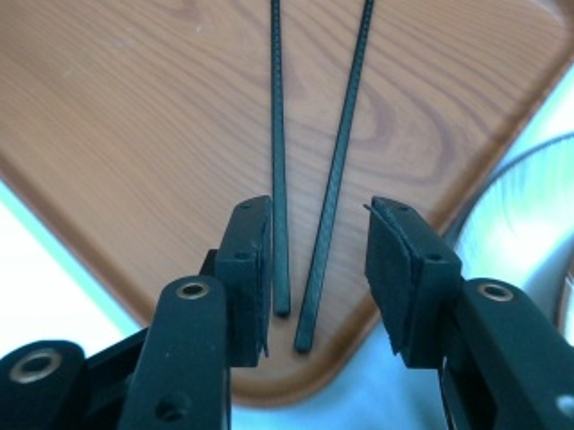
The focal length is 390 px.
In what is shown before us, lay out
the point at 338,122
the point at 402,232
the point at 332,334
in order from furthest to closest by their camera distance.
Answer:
the point at 338,122 > the point at 332,334 > the point at 402,232

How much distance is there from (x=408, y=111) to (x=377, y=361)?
112mm

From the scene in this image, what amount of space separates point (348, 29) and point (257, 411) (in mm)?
184

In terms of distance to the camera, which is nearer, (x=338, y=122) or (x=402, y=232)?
(x=402, y=232)

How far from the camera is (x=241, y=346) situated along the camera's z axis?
0.254 ft

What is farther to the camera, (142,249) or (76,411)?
(142,249)

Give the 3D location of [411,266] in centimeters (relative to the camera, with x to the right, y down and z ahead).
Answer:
(2.4, 1.0, 7.5)

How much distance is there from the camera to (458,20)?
20.7 cm

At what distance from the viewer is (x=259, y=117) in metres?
0.180

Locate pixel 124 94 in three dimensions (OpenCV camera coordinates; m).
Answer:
(-0.077, -0.058, 0.185)

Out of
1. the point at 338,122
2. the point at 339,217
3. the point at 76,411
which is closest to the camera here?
the point at 76,411

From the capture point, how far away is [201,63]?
193 millimetres

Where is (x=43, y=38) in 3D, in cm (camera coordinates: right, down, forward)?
(-12.5, -9.1, 19.9)

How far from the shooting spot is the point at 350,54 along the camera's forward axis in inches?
7.71

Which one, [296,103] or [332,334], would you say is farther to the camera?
[296,103]

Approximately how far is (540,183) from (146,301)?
0.495ft

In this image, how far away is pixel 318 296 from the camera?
0.142 meters

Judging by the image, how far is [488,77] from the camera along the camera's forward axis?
0.190 m

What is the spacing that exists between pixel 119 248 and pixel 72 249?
16 millimetres

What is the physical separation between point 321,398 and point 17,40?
22.4cm

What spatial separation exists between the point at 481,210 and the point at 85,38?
0.204 meters

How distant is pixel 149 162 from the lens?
169mm

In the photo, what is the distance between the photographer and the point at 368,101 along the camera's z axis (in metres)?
0.184
